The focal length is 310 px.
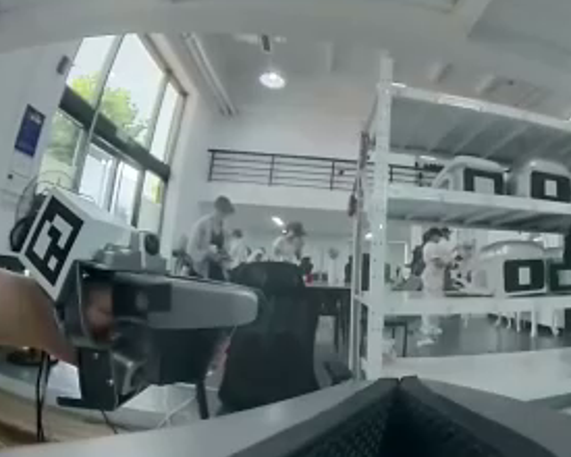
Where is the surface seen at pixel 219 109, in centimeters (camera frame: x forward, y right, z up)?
(708.2, -155.3, 258.0)

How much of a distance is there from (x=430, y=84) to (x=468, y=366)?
5.121 meters

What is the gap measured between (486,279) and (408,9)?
1726mm

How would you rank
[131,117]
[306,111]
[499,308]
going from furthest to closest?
[306,111] > [131,117] > [499,308]

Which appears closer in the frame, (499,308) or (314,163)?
(499,308)

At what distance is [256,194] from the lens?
672.2 centimetres

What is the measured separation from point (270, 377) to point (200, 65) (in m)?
5.922

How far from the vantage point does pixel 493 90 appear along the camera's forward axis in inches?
176.36

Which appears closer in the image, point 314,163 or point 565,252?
point 565,252

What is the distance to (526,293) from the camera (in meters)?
1.054

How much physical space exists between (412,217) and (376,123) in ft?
2.074

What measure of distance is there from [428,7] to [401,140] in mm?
1015

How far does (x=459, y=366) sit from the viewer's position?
132.6cm

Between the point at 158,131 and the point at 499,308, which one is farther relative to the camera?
the point at 158,131

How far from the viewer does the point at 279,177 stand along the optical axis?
6.716 metres

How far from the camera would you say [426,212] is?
1.344 metres

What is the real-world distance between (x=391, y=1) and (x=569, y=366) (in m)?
2.423

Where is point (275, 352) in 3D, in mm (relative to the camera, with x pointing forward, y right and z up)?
(1513, -70, -585)

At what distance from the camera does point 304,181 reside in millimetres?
6620

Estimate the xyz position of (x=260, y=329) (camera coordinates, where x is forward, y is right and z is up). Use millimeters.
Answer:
(1544, -133, -477)

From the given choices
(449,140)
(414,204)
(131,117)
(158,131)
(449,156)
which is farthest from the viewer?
(158,131)

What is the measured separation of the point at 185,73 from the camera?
5.786 m

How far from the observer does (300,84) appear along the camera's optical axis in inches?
260.90
